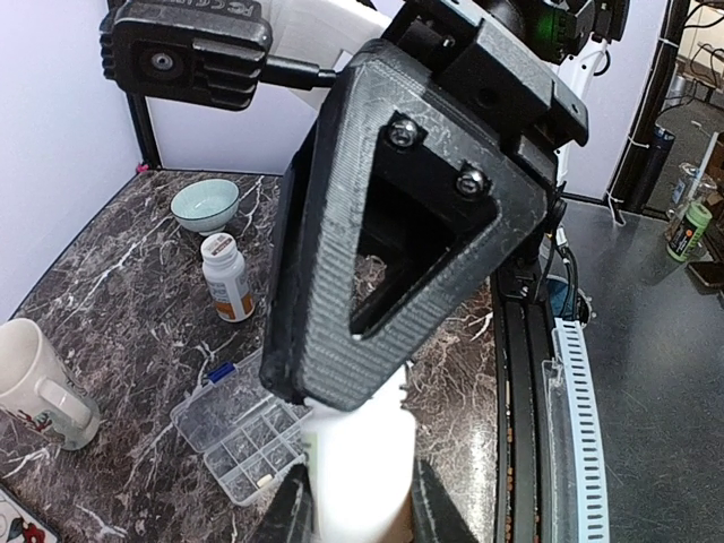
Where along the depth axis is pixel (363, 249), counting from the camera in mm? 128 millimeters
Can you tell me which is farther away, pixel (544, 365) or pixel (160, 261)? pixel (160, 261)
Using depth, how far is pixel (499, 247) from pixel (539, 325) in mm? 427 millimeters
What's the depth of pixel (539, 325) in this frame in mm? 461 millimeters
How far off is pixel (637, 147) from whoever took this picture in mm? 571 millimeters
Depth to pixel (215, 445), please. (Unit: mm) 352 millimeters
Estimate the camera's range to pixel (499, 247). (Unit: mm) 94 millimeters
